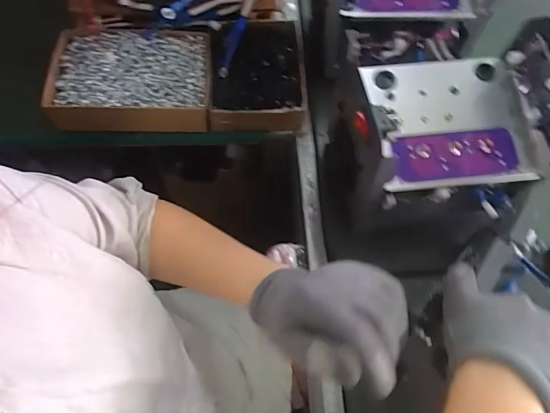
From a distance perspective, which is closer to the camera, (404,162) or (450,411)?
(450,411)

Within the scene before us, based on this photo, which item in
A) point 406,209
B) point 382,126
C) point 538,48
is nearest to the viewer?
point 382,126

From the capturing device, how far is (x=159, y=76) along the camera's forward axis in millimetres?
604

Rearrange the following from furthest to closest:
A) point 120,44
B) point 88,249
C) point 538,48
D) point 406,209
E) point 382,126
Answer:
point 120,44, point 406,209, point 538,48, point 382,126, point 88,249

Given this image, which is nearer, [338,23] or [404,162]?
[404,162]

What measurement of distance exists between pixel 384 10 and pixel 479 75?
0.485 feet

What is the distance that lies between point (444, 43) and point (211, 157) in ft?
2.01

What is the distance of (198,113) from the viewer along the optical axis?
57.1 centimetres

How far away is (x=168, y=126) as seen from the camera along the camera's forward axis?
59.2 centimetres

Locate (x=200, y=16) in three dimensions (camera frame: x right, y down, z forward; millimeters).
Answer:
(-108, -273, 618)

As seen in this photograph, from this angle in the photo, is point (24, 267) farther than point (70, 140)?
No

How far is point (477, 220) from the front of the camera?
532mm

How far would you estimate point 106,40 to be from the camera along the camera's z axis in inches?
24.08

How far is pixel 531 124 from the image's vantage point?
460mm

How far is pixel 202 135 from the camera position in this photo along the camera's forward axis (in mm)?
610

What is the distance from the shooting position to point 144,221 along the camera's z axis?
43.9cm

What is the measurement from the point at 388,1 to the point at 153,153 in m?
0.68

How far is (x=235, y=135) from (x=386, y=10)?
25.6cm

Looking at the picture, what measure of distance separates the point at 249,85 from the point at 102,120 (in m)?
0.21

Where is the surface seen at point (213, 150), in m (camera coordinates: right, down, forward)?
(-0.152, -0.137, 1.059)

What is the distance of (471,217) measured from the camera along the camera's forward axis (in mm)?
534

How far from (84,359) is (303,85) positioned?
435 mm

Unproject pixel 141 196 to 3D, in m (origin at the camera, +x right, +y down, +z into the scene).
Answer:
(-0.143, -0.011, 0.460)
